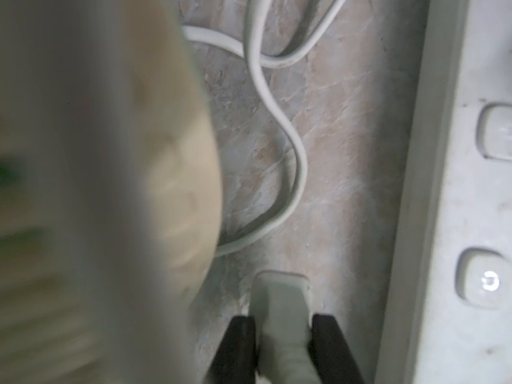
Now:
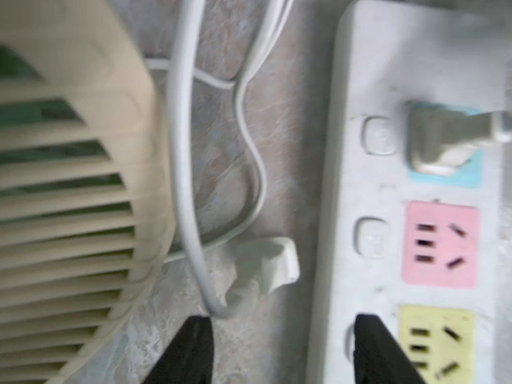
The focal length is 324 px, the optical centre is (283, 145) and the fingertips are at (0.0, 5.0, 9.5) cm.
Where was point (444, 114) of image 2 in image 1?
out of view
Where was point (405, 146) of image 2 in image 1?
out of view
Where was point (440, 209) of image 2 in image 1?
out of view
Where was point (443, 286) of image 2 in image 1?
out of view
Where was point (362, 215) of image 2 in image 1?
[471, 245]
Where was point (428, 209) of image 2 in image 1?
out of view
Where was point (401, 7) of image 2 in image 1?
out of view
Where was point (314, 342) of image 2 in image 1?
out of view
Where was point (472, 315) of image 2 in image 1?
out of view
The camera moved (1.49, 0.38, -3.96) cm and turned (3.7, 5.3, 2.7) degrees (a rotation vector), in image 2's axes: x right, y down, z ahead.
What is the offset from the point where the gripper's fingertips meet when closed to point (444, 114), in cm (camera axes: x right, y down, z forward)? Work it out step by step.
Same point in image 1: out of view, so can't triangulate
Estimated depth ~ 12.8 cm
Right of the camera = (x - centre x) * depth / focal length = (444 - 283) * 12.8 / 324 = 6.4 cm
Down from the camera = (y - centre y) * depth / focal length = (114 - 145) * 12.8 / 324 = -1.2 cm
Offset = (right, down, depth) - fingertips = (6.4, -1.2, 12.8) - (0.0, 5.0, 9.5) = (6.4, -6.2, 3.3) cm
Between the fingers? no
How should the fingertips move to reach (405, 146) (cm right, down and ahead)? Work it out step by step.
Same point in image 1: out of view, so can't triangulate
Estimated depth ~ 14.5 cm
Right of the camera = (x - centre x) * depth / focal length = (405 - 283) * 14.5 / 324 = 5.5 cm
Down from the camera = (y - centre y) * depth / focal length = (146 - 145) * 14.5 / 324 = 0.0 cm
Offset = (right, down, depth) - fingertips = (5.5, 0.0, 14.5) - (0.0, 5.0, 9.5) = (5.5, -5.0, 5.0) cm
Between the fingers? no
